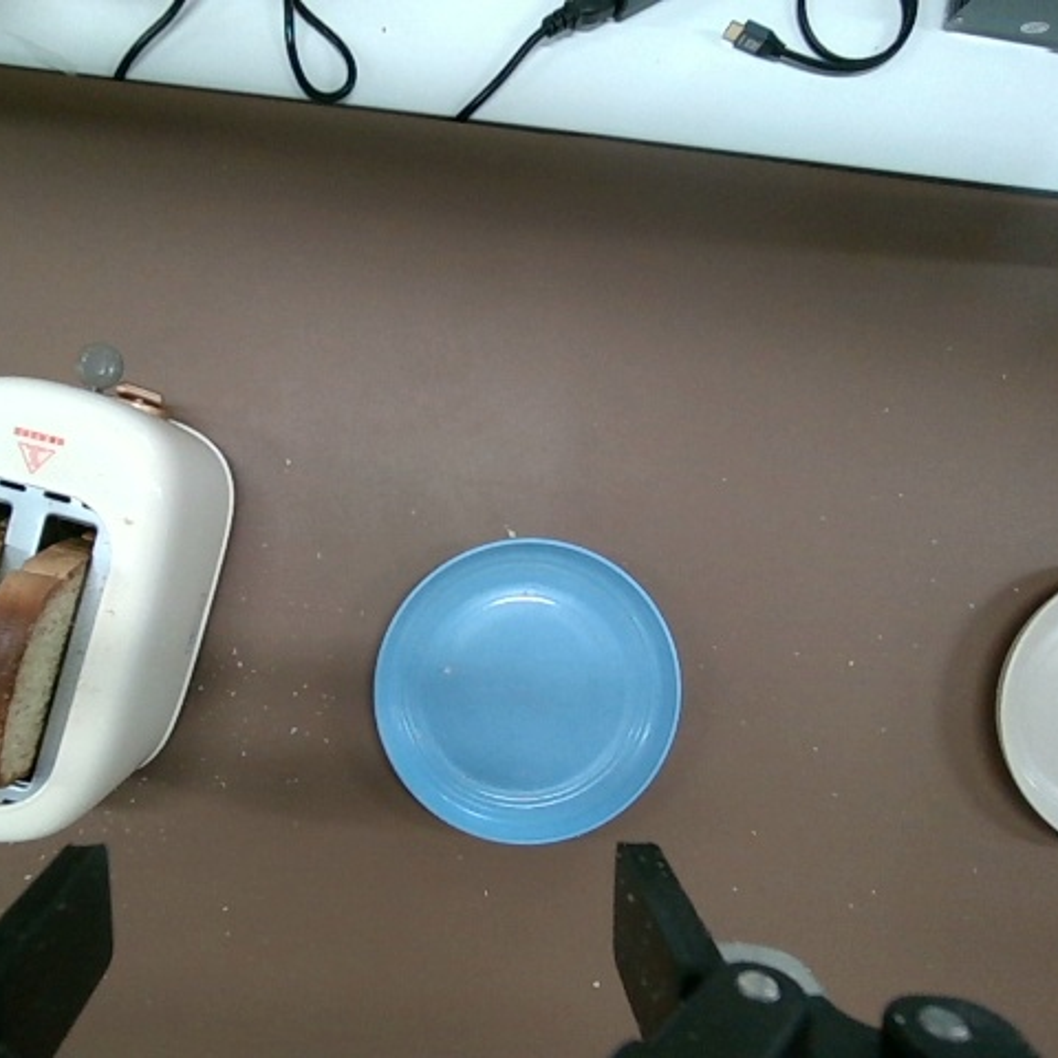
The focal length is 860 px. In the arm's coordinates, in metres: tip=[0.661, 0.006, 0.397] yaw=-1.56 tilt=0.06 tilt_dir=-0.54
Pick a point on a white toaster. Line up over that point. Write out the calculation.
White toaster: at (47, 461)
Where the gripper would land: (386, 611)
Offset right in the image ≈ -0.155 m
Offset up in the image ≈ 0.093 m
Image right, in the arm's axes = (cos(yaw), sin(yaw)) = (cos(-1.56), sin(-1.56)) = (0.011, -1.000)
Image up, in the arm's axes = (-sin(yaw), cos(yaw)) = (1.000, 0.011)
Move = offset right * image right + offset up * image up = -0.155 * (0.011, -1.000) + 0.093 * (1.000, 0.011) = (0.091, 0.156) m
Goal = tip + move = (0.661, 0.006) + (0.091, 0.156) = (0.752, 0.162) m
Distance to move = sqrt(0.091^2 + 0.156^2) = 0.181 m
Lined up already (within 0.02 m)? 0.181 >= 0.02, so no
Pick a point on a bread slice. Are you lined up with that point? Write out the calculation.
Bread slice: at (23, 640)
Where the gripper would land: (386, 611)
Offset right in the image ≈ -0.147 m
Offset up in the image ≈ 0.017 m (as if seen from straight overhead; perspective puts the point's pixel below the landing spot)
Image right, in the arm's axes = (cos(yaw), sin(yaw)) = (cos(-1.56), sin(-1.56)) = (0.011, -1.000)
Image up, in the arm's axes = (-sin(yaw), cos(yaw)) = (1.000, 0.011)
Move = offset right * image right + offset up * image up = -0.147 * (0.011, -1.000) + 0.017 * (1.000, 0.011) = (0.015, 0.147) m
Goal = tip + move = (0.661, 0.006) + (0.015, 0.147) = (0.676, 0.153) m
Distance to move = sqrt(0.015^2 + 0.147^2) = 0.148 m
Lined up (within 0.02 m)? 0.148 >= 0.02, so no
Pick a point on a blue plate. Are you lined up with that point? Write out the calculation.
Blue plate: at (527, 684)
Where the gripper would land: (386, 611)
Offset right in the image ≈ 0.092 m
Offset up in the image ≈ -0.050 m
Image right, in the arm's axes = (cos(yaw), sin(yaw)) = (cos(-1.56), sin(-1.56)) = (0.011, -1.000)
Image up, in the arm's axes = (-sin(yaw), cos(yaw)) = (1.000, 0.011)
Move = offset right * image right + offset up * image up = 0.092 * (0.011, -1.000) + (-0.050) * (1.000, 0.011) = (-0.049, -0.093) m
Goal = tip + move = (0.661, 0.006) + (-0.049, -0.093) = (0.612, -0.087) m
Distance to move = sqrt((-0.049)^2 + (-0.093)^2) = 0.105 m
Lined up (within 0.02 m)? 0.105 >= 0.02, so no
